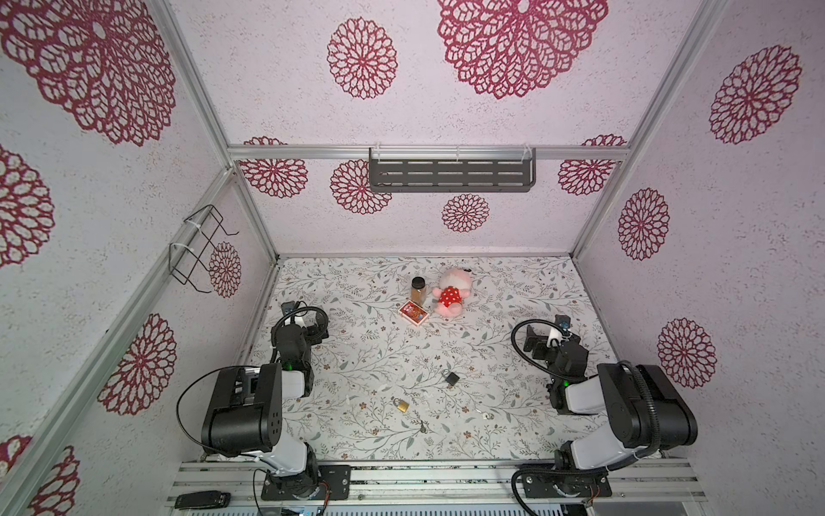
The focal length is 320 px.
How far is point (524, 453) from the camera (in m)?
0.799
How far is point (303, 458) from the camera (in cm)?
64.5
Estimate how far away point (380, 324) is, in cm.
104.5
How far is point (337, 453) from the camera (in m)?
0.797
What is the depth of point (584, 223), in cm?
117.6
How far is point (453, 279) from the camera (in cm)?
106.7
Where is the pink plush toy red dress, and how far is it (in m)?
(456, 285), 1.063 m
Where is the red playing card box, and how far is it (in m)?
(412, 310), 1.051 m
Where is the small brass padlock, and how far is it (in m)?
(402, 405), 0.862 m
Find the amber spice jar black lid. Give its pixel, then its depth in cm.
(418, 289), 102.2 cm
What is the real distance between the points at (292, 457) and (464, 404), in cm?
45.6
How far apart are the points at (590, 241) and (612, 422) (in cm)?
85.9
